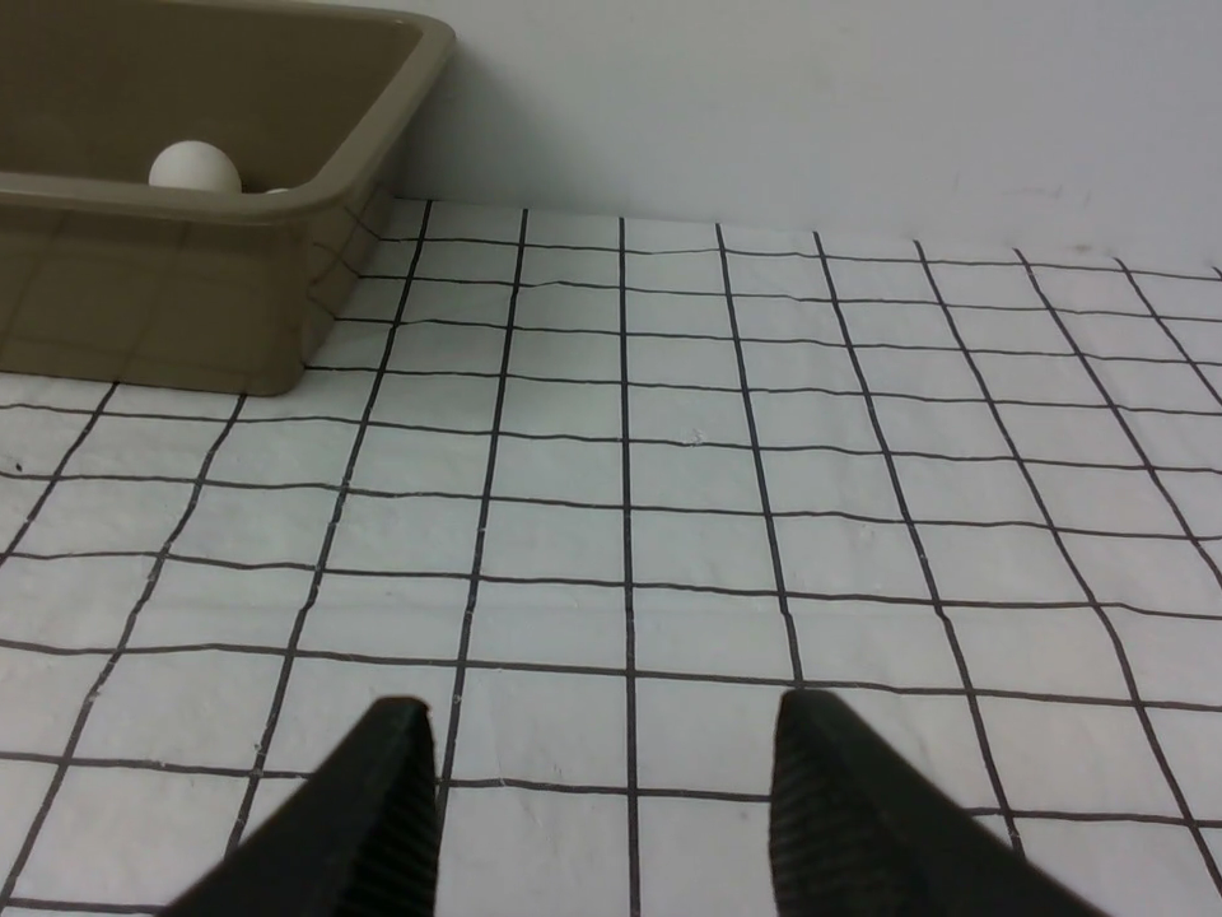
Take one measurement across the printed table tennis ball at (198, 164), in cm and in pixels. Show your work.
Physical size ≈ 3.5 cm
Edge pixels: (154, 161), (234, 168)
Size in the image = √((234 - 154)² + (168 - 161)²) = 80 px
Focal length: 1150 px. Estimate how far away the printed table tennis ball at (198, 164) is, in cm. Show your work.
Distance from the camera = focal length × physical size / size in the image = 1150 × 3.5 / 80 = 50.3 cm
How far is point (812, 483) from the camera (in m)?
0.410
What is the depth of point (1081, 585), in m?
0.373
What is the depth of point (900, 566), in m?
0.377
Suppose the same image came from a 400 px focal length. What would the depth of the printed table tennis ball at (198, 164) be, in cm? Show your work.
Distance from the camera = focal length × physical size / size in the image = 400 × 3.5 / 80 = 17.5 cm
